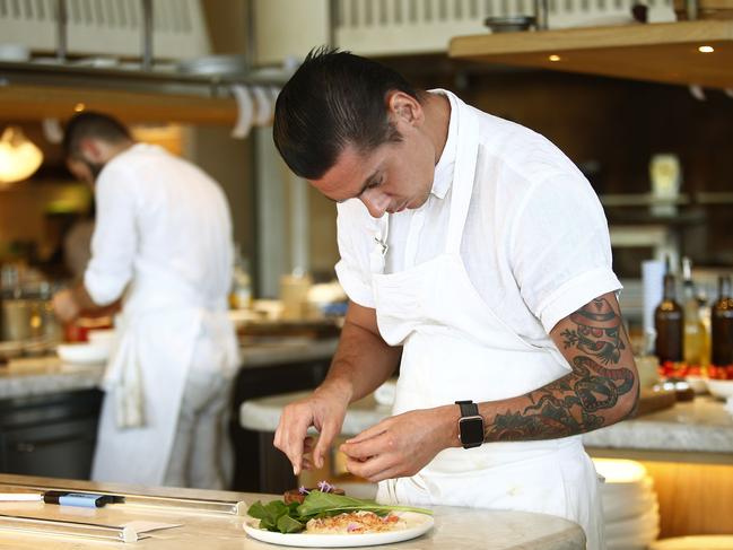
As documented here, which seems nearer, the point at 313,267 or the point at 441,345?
the point at 441,345

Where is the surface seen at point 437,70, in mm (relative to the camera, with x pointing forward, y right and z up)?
(8719, 471, 1353)

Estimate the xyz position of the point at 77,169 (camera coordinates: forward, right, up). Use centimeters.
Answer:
(516, -113, 41)

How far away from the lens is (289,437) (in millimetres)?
2400

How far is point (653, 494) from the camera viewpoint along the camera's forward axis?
348 centimetres

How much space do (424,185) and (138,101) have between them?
3345 mm

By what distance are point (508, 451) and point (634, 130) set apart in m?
6.70

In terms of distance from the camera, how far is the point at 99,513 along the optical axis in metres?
2.38

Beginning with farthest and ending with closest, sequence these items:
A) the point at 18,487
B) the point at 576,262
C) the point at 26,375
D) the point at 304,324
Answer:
the point at 304,324 → the point at 26,375 → the point at 18,487 → the point at 576,262

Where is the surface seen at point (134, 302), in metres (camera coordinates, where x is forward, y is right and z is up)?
(5.04, -0.89, -0.10)

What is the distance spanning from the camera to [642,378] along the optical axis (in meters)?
3.74

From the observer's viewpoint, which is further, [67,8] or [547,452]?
[67,8]

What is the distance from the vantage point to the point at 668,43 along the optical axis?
3.22 meters

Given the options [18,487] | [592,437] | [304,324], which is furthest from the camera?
[304,324]

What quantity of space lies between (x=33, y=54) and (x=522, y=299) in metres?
4.34

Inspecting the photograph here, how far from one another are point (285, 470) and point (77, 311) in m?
1.71

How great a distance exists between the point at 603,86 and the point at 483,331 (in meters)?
6.80

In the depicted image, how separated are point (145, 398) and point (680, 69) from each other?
7.75ft

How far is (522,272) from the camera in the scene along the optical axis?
2.31 m

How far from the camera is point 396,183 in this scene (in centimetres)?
233

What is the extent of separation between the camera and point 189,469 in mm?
5156

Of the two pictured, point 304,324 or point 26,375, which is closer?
point 26,375

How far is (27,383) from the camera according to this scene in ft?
15.5
